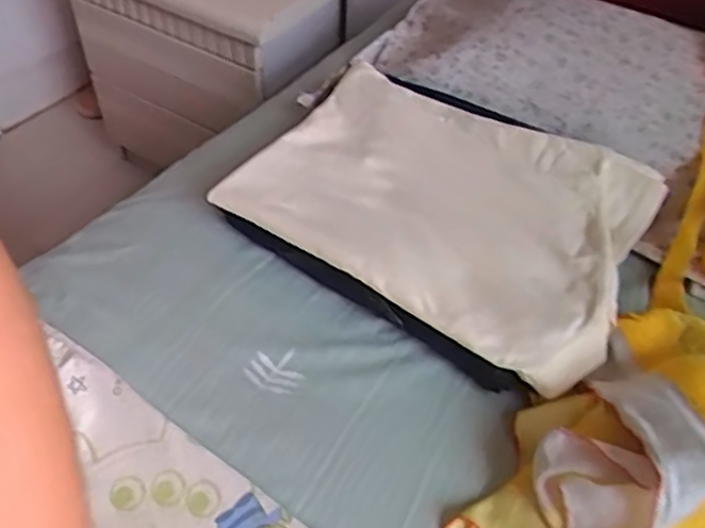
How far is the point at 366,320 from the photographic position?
1.882 ft

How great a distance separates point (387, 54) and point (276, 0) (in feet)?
1.511

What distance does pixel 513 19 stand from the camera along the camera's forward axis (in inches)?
28.11

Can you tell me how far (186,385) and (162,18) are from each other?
0.728 metres

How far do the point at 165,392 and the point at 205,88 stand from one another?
0.696 meters

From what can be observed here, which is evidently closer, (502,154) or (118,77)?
(502,154)

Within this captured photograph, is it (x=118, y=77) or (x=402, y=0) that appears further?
(x=118, y=77)

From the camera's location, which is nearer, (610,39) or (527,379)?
(527,379)

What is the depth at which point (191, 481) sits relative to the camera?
0.468m

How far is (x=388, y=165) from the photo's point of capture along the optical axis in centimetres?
63.8

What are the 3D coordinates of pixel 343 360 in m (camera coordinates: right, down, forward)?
(-0.007, 0.077, 0.546)

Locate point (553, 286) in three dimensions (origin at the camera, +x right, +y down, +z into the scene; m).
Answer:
(0.162, 0.018, 0.551)

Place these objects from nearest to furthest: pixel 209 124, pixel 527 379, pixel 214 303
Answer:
pixel 527 379 < pixel 214 303 < pixel 209 124

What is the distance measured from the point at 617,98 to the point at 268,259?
0.362 meters

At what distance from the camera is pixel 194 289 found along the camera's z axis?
0.597 m

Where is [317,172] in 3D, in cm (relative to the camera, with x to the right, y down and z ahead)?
(-3.2, -8.4, 63.0)

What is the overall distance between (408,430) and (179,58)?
79.4 cm

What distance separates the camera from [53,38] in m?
1.446

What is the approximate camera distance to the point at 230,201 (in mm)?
582

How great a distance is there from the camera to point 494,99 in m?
0.691

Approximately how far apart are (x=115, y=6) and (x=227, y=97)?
0.238 m

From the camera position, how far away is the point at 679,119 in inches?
25.02

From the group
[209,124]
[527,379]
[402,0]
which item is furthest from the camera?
[209,124]
